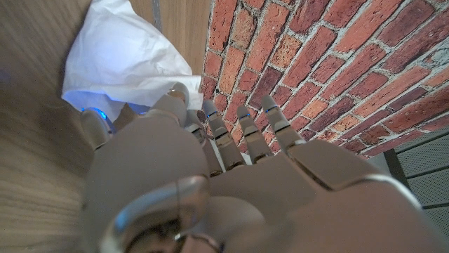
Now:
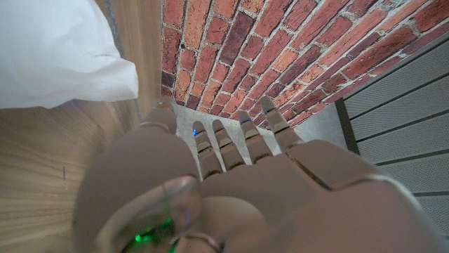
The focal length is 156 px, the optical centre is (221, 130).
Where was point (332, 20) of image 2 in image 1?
[363, 75]
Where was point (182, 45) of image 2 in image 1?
[217, 90]
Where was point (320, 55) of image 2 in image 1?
[353, 106]
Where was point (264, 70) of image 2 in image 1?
[293, 116]
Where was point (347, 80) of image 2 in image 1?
[391, 133]
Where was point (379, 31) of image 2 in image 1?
[425, 86]
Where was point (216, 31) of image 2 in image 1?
[247, 81]
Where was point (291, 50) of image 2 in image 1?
[321, 100]
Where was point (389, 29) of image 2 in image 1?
[438, 85]
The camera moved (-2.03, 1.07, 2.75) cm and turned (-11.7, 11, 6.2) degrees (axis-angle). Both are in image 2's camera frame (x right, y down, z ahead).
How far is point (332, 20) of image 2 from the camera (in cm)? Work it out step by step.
Match in image 1: (363, 75)
Lens distortion: small, but non-square pixels can throw off triangulation
Estimated depth ≈ 45.2 cm
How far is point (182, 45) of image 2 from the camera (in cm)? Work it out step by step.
Match in image 1: (217, 90)
Lens distortion: small, but non-square pixels can throw off triangulation
Estimated depth ≈ 55.3 cm
